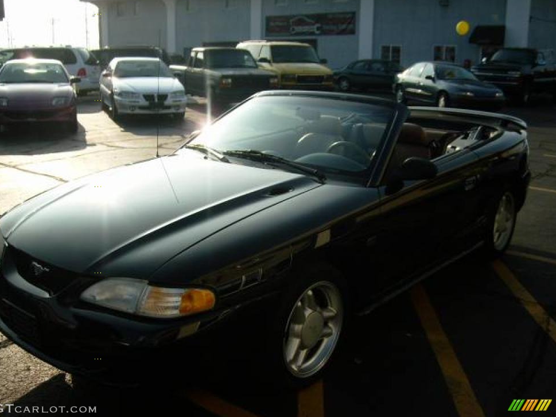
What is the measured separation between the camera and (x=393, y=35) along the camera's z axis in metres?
32.1

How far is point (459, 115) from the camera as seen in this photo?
6.05 metres

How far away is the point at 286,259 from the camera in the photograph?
304 cm

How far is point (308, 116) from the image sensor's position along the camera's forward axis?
444 cm

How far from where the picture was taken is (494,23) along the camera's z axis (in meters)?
28.8

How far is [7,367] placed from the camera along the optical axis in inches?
137

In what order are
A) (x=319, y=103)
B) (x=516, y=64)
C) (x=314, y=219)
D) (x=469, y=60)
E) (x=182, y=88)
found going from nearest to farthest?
(x=314, y=219), (x=319, y=103), (x=182, y=88), (x=516, y=64), (x=469, y=60)

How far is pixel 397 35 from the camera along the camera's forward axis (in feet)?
105

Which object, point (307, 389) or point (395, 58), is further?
point (395, 58)

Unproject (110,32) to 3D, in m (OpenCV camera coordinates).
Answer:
(-13.45, -14.12, 50.50)

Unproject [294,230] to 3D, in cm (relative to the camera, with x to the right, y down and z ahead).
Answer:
(8, 11, 315)

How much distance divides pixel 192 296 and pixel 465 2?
30.2m

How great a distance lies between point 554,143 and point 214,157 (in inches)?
433

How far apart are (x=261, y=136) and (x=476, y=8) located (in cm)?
2805

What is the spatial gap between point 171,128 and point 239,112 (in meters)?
9.53

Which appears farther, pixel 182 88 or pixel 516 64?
pixel 516 64

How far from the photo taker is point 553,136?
14.2m

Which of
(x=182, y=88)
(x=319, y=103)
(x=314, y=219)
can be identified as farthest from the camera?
(x=182, y=88)

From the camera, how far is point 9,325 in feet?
10.00

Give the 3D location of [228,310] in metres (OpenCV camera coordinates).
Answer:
(-0.22, 0.45, 2.78)

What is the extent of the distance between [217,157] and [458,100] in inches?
568

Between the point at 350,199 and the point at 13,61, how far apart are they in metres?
12.3

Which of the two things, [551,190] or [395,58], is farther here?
[395,58]
